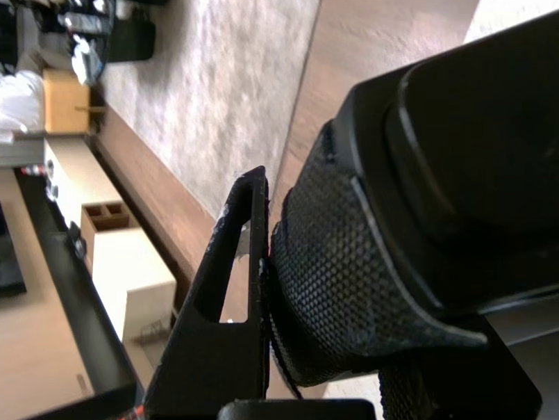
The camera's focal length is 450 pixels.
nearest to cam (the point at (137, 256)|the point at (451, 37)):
point at (451, 37)
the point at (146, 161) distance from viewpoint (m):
3.11
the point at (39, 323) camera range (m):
2.77
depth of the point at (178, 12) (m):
2.49
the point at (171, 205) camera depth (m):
2.85
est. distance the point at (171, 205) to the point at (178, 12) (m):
1.14
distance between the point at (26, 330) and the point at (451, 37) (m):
2.76
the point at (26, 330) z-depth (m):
2.70
